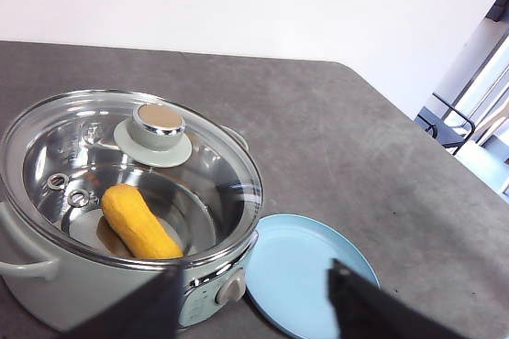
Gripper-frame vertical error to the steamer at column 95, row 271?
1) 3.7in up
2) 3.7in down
2

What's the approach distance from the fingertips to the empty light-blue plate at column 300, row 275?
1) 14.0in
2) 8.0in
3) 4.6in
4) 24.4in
1

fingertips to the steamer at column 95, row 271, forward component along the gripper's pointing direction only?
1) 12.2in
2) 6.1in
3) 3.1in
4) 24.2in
2

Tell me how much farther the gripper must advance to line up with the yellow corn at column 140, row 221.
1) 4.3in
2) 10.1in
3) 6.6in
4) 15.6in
2

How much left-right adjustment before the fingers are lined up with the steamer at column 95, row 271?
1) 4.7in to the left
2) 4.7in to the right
1

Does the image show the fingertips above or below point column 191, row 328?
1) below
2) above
2

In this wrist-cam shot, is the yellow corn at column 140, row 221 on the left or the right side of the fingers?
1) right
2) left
2

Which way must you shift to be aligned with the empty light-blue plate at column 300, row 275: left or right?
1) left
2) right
2

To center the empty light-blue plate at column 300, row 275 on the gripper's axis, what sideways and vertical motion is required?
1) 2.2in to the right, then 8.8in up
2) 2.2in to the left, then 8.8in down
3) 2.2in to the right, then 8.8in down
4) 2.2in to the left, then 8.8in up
3

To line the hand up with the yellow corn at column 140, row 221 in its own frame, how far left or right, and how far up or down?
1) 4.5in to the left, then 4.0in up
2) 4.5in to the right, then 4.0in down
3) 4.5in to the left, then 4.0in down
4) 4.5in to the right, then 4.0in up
3

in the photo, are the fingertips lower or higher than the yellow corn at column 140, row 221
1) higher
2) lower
2

